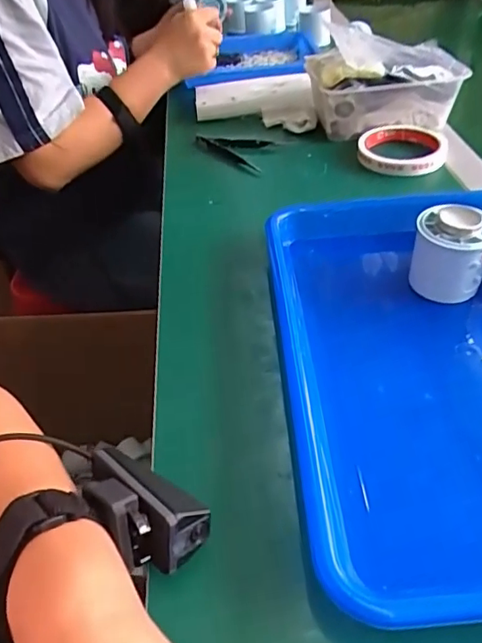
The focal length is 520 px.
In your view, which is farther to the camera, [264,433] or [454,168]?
[454,168]

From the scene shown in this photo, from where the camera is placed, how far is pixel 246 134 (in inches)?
24.50

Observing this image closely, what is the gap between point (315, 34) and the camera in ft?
2.753

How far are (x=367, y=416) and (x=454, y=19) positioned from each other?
1.117 m

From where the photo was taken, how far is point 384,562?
9.91 inches

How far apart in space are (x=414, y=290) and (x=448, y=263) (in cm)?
3.8

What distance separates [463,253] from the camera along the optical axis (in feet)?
1.176

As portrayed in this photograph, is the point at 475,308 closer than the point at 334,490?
No

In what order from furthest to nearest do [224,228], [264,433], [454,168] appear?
1. [224,228]
2. [454,168]
3. [264,433]

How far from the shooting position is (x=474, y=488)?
27.8 cm

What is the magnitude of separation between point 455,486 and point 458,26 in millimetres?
1156

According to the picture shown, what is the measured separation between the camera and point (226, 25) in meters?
0.896

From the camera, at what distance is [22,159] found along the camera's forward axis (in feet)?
2.100

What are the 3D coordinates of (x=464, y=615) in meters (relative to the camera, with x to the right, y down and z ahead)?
(0.092, 0.121, 0.216)

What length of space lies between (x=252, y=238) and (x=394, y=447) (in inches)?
14.47

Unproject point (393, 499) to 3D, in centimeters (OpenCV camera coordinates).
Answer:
(8.1, 9.5, 27.8)

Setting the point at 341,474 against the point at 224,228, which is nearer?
the point at 341,474

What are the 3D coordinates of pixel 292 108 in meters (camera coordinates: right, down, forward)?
(0.064, -0.268, 0.657)

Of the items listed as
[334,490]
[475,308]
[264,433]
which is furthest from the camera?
[475,308]

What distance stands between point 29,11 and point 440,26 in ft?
2.914

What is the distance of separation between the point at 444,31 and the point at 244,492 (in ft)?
3.861

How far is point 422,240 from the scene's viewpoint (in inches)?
14.87

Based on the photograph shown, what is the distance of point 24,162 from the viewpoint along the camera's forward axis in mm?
645
